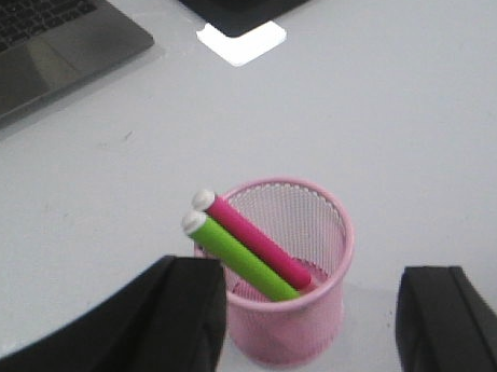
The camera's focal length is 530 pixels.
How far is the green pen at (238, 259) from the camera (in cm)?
28.5
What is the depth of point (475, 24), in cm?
57.0
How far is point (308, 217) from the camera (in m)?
0.33
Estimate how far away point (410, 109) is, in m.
0.49
